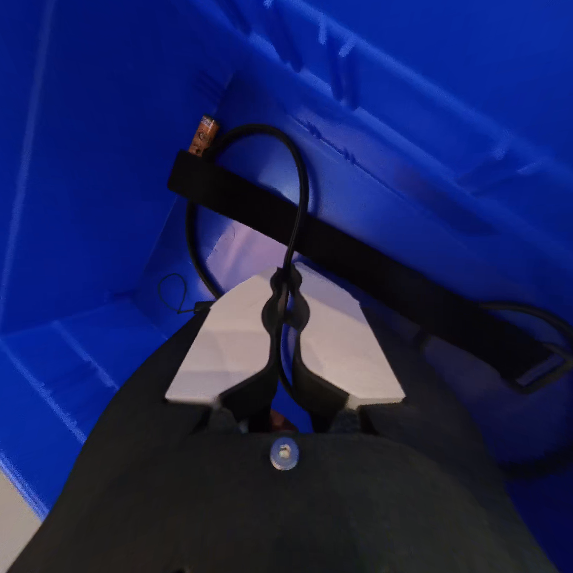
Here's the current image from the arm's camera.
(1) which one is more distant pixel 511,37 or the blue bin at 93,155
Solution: The blue bin at 93,155, I'd say.
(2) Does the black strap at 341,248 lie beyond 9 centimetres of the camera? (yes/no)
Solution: Yes.
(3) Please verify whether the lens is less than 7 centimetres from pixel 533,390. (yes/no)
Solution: No.
